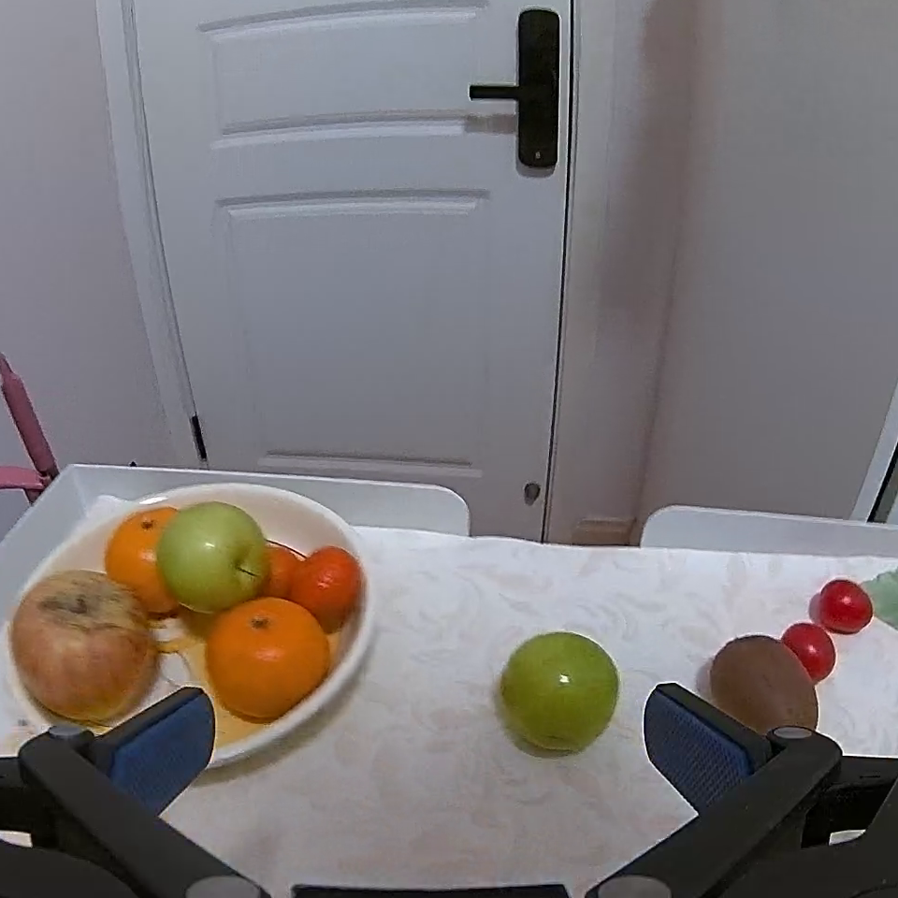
Would a left-to-right scan of this photo reach the green apple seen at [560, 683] before the tangerine seen at [264, 649]?
A: no
B: yes
A
To drag a cursor across this photo from the green apple to the tangerine seen at [264, 649], which way would you move the mouse, right or left?
A: left
B: right
A
